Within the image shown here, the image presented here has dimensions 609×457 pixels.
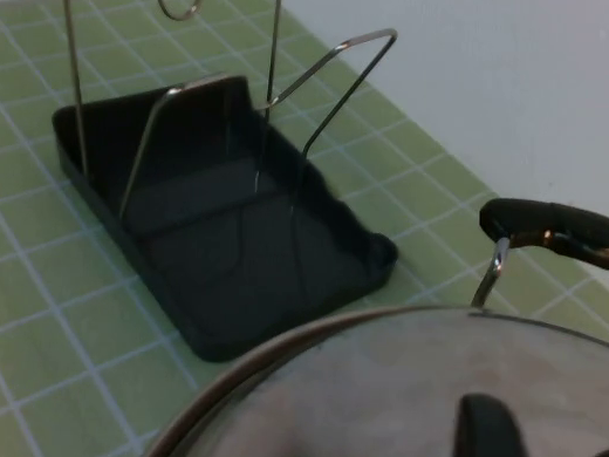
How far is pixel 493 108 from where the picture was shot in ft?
1.745

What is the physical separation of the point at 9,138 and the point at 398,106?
1.004ft

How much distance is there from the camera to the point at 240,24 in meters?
0.658

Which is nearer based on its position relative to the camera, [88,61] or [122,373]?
[122,373]

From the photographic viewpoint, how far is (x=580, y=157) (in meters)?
0.481

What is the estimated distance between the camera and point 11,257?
0.420 m

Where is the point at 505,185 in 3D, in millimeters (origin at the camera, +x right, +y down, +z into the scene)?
(153, -32, 543)

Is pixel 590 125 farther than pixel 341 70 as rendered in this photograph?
No

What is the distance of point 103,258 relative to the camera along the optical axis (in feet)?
1.412

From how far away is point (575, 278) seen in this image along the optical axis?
48.5 cm

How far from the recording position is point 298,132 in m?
0.554

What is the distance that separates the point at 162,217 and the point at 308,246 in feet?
0.318

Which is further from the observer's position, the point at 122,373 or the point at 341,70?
the point at 341,70

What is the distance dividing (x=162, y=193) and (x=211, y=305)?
0.333 ft

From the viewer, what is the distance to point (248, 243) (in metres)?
0.461

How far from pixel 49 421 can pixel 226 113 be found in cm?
28.4

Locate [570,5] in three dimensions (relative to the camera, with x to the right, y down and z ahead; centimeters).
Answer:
(16.4, -13.7, 44.6)
